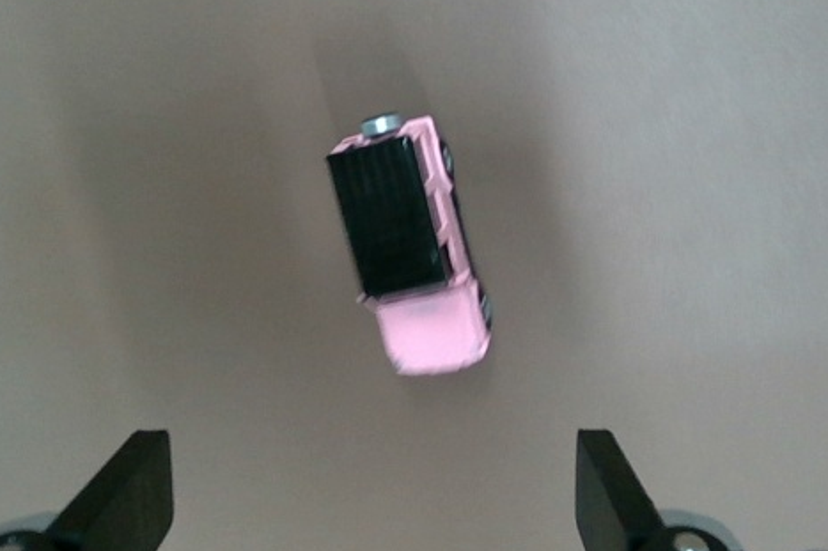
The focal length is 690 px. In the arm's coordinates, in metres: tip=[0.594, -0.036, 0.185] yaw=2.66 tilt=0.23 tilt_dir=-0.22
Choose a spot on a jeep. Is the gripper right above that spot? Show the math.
Jeep: pixel (405, 247)
Where the gripper would land: (465, 281)
Error right in the picture: about -0.022 m
Error up in the picture: about 0.019 m
Picture right, in the arm's axes = (cos(yaw), sin(yaw)) = (cos(2.66), sin(2.66)) = (-0.886, 0.463)
Picture up, in the arm's axes = (-sin(yaw), cos(yaw)) = (-0.463, -0.886)
Move = error right * picture right + error up * picture up = -0.022 * (-0.886, 0.463) + 0.019 * (-0.463, -0.886) = (0.011, -0.027) m
Goal = tip + move = (0.594, -0.036) + (0.011, -0.027) = (0.605, -0.063) m
Distance to move = sqrt(0.011^2 + (-0.027)^2) = 0.029 m
Lined up (within 0.02 m)? 0.029 >= 0.02, so no
